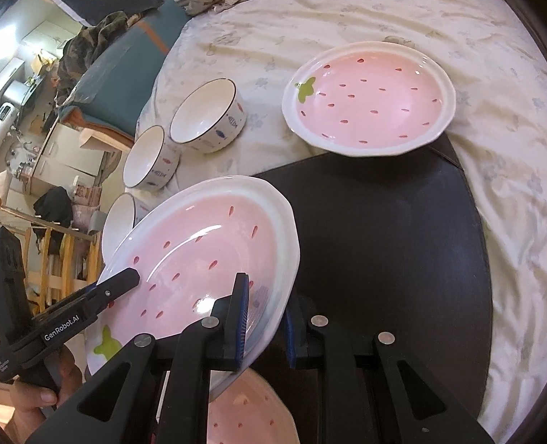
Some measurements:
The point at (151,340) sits 5.9 cm from the camera.
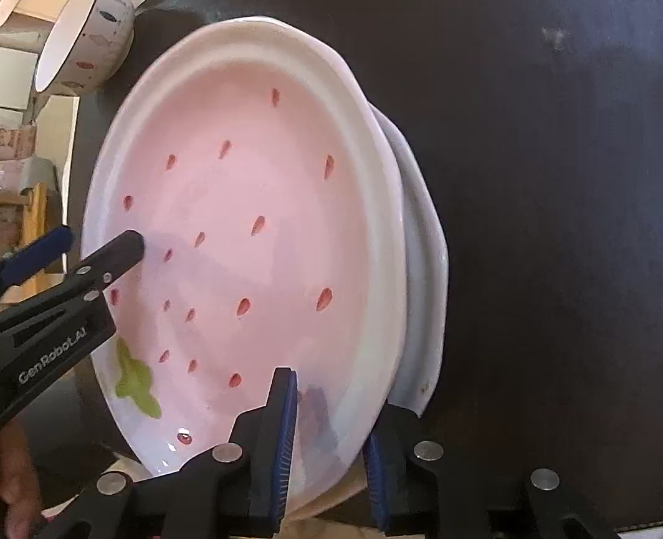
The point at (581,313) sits 11.2 cm from the camera.
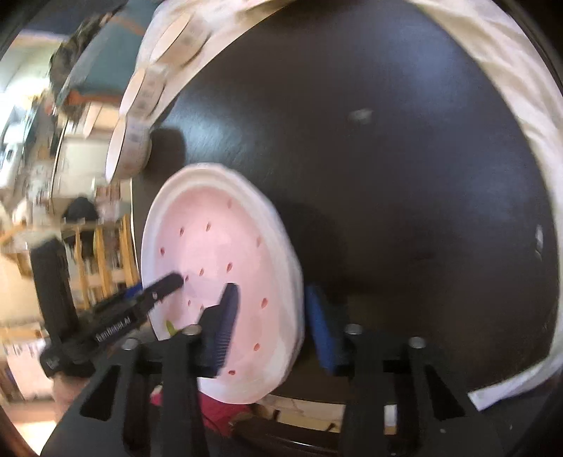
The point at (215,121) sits 19.2 cm from the camera.
